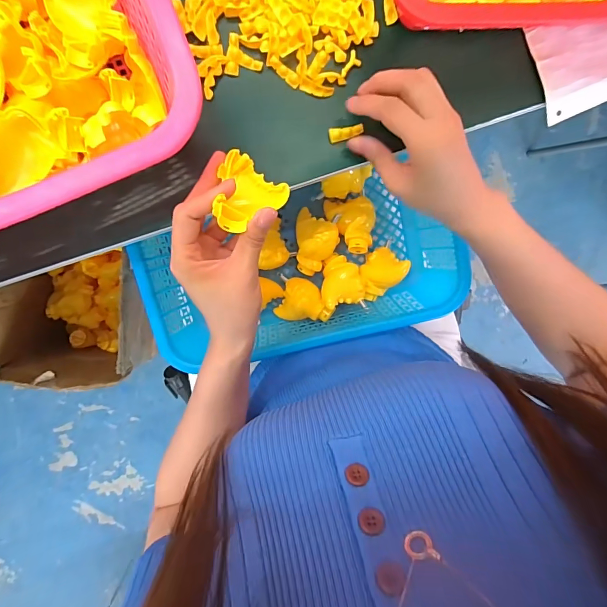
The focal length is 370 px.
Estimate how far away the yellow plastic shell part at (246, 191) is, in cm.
28.1
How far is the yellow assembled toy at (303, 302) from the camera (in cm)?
45.4
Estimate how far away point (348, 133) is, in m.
0.321
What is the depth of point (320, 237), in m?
0.422
